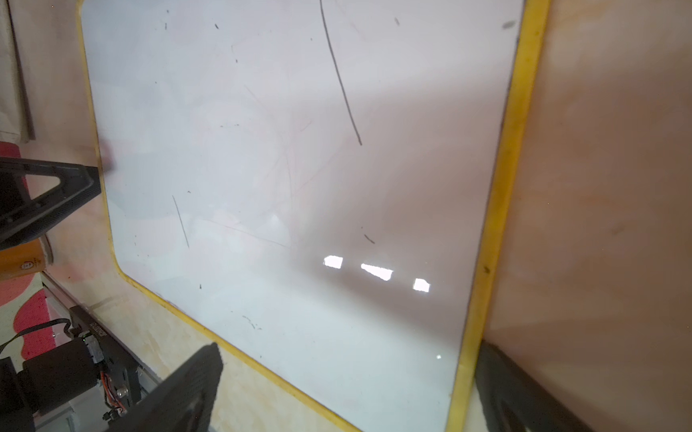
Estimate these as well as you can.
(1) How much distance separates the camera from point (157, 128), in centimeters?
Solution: 16.9
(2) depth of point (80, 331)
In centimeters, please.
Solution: 35.1
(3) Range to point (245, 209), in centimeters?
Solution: 14.1
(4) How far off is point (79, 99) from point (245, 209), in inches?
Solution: 8.6
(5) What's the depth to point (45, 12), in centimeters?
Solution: 23.4
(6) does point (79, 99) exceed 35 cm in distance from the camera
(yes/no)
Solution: no
